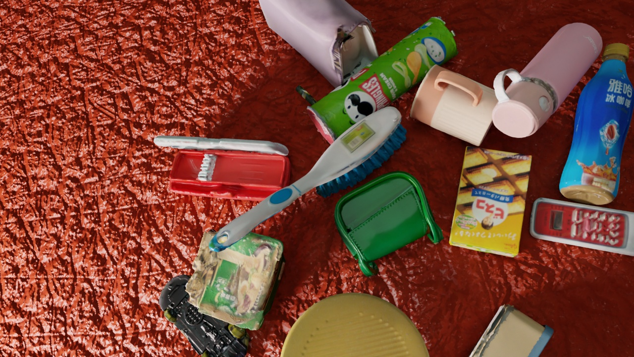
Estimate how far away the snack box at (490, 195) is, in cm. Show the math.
Edges: (498, 150), (482, 251)
True size across the view ≈ 14.0 cm
Size in pixels = √((498 − 482)² + (251 − 150)²) = 102 px
Focal length ≈ 450 px
Distance = focal length × true size ÷ size in pixels = 450 × 14.0 ÷ 102 = 61.8 cm
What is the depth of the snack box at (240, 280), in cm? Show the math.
Edges: (253, 232), (223, 321)
True size across the view ≈ 13.1 cm
Size in pixels = √((253 − 223)² + (321 − 232)²) = 94 px
Distance = focal length × true size ÷ size in pixels = 450 × 13.1 ÷ 94 = 62.7 cm
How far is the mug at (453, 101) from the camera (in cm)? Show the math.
Edges: (417, 90), (492, 122)
True size across the view ≈ 11.2 cm
Size in pixels = √((492 − 417)² + (122 − 90)²) = 82 px
Distance = focal length × true size ÷ size in pixels = 450 × 11.2 ÷ 82 = 61.5 cm
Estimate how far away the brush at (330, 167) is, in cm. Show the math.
Edges: (215, 251), (397, 109)
True size across the view ≈ 31.4 cm
Size in pixels = √((397 − 215)² + (251 − 109)²) = 231 px
Distance = focal length × true size ÷ size in pixels = 450 × 31.4 ÷ 231 = 61.2 cm
